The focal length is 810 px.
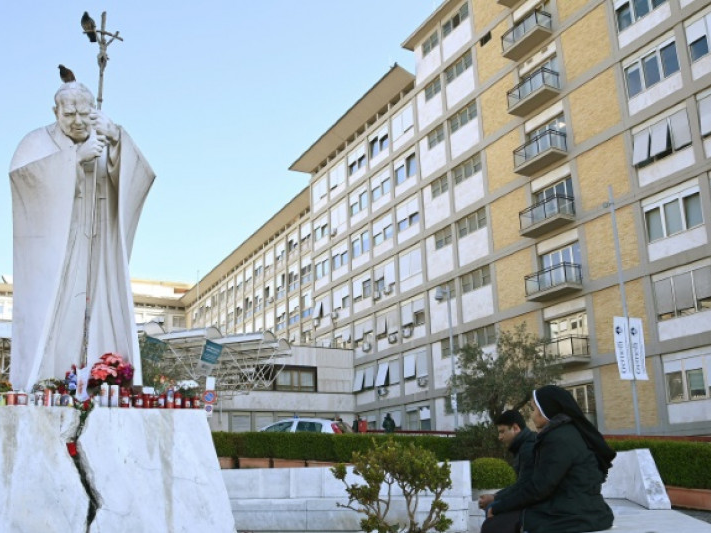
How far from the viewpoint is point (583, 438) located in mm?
4962

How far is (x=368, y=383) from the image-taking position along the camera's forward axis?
153 ft

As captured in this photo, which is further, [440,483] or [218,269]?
[218,269]

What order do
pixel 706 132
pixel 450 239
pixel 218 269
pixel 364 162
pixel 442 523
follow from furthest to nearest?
pixel 218 269 → pixel 364 162 → pixel 450 239 → pixel 706 132 → pixel 442 523

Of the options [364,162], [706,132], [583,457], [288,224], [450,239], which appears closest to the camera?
[583,457]

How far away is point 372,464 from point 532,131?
1143 inches

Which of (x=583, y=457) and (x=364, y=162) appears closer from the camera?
(x=583, y=457)

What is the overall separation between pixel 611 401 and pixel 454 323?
1101cm

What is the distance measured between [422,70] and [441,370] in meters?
16.4

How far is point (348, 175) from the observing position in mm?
51747

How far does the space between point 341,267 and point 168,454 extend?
43.8 metres

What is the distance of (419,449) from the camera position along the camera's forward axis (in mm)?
8584

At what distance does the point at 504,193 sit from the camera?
36191 millimetres

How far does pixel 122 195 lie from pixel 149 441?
3629 mm

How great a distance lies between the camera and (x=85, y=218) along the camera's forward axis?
401 inches

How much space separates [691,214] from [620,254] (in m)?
2.98

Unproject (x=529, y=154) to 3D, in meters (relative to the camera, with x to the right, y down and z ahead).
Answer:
(7.32, -4.72, 34.44)

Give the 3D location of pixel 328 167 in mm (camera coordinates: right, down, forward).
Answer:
(-1824, -6659, 54378)

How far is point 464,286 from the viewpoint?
1535 inches

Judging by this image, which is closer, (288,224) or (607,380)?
(607,380)

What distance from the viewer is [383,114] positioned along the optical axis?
159ft

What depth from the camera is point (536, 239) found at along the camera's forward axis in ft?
112

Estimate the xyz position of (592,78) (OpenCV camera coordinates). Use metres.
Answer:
(9.18, -7.29, 31.78)
